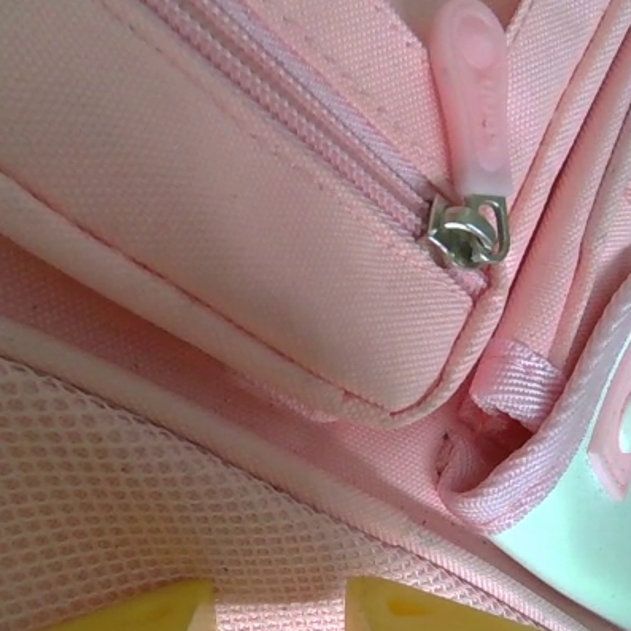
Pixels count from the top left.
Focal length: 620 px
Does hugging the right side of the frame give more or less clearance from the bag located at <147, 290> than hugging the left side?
more
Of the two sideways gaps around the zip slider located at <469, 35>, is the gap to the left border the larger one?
yes
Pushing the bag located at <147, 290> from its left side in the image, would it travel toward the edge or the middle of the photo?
the middle
